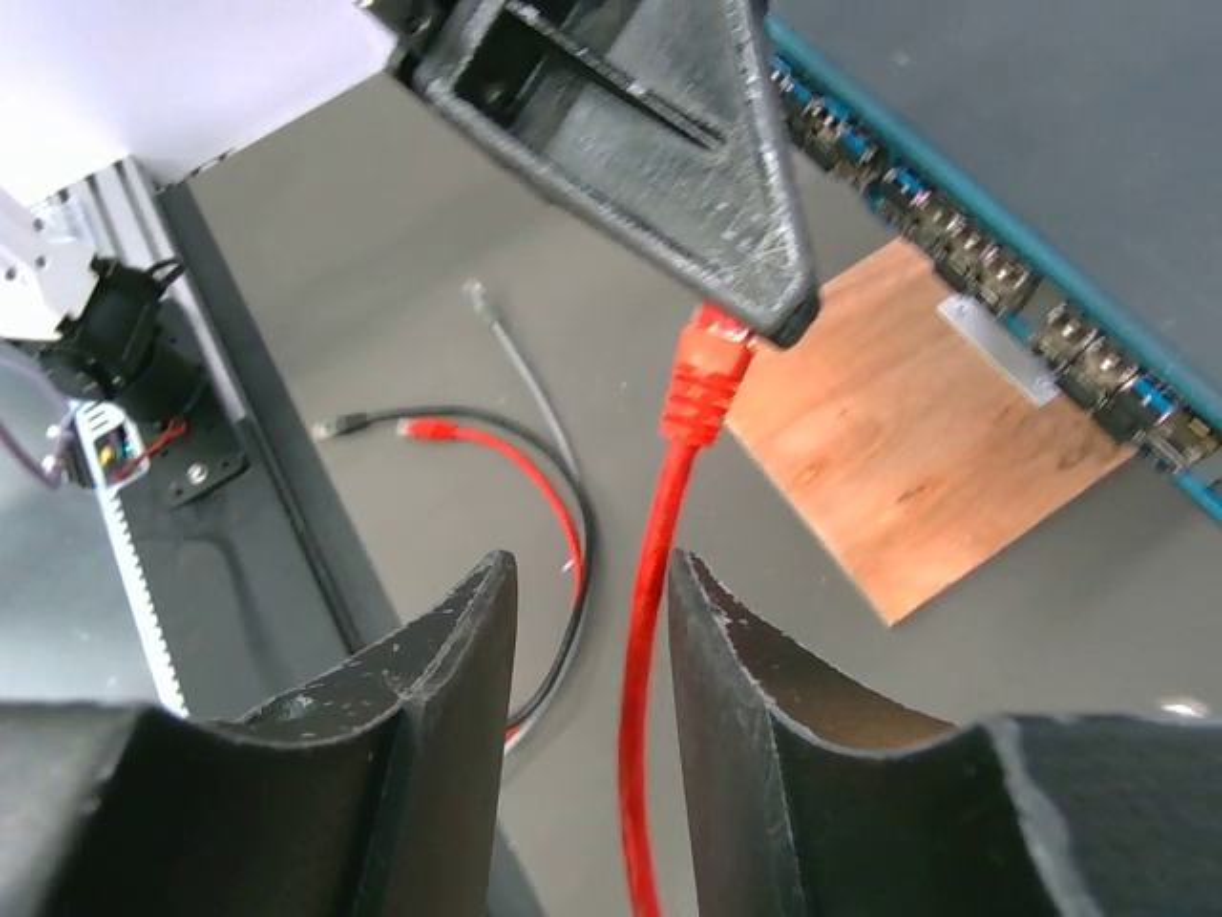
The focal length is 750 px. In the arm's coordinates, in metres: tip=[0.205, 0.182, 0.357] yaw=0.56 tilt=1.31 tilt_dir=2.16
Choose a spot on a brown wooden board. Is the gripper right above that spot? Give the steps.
Brown wooden board: pixel (919, 463)
Where the gripper would land: (664, 730)
Gap right in the image ≈ 0.175 m
Gap up in the image ≈ 0.165 m
Image right, in the arm's axes = (cos(yaw), sin(yaw)) = (cos(0.56), sin(0.56)) = (0.847, 0.531)
Image up, in the arm's axes = (-sin(yaw), cos(yaw)) = (-0.531, 0.847)
Move = gap right · image right + gap up · image up = 0.175 · (0.847, 0.531) + 0.165 · (-0.531, 0.847) = (0.061, 0.233) m
Goal = tip + move = (0.205, 0.182) + (0.061, 0.233) = (0.266, 0.415) m
Distance to move = √(0.061² + 0.233²) = 0.241 m
Lined up (within 0.02 m)? 0.241 ≥ 0.02, so no
